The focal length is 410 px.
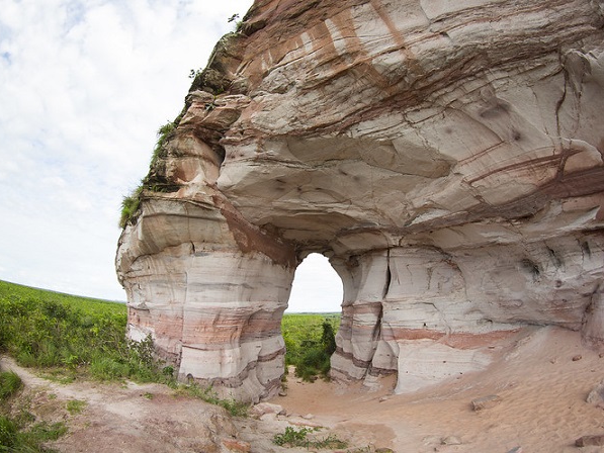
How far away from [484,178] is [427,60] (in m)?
2.71

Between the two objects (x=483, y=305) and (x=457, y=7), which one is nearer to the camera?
(x=457, y=7)

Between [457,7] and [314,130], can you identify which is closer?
[457,7]

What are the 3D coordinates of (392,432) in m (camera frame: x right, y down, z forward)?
(1.68, 3.83, 7.51)

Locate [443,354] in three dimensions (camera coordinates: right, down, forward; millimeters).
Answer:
(3594, 3245, 10208)

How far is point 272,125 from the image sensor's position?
9.01 meters

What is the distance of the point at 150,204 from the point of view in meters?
10.8

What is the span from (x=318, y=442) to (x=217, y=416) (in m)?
1.83

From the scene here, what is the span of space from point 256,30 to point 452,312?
28.7ft

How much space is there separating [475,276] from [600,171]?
12.9ft

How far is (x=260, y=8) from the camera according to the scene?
33.8 feet

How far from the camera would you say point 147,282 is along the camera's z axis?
12495 mm

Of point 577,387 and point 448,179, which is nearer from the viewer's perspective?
point 577,387

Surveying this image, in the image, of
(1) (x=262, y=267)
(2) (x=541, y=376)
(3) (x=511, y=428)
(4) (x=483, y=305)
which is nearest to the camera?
(3) (x=511, y=428)

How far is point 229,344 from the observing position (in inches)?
429

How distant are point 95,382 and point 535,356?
30.2 ft

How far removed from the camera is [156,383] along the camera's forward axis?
28.9 feet

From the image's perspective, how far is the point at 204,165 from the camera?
10.9 metres

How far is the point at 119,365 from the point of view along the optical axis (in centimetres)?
935

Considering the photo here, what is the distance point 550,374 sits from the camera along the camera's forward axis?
307 inches

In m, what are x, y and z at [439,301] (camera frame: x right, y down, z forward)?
(3.69, 2.02, 10.79)

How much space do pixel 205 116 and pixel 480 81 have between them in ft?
21.7

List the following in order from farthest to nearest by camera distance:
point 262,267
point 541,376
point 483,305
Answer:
point 262,267 > point 483,305 > point 541,376
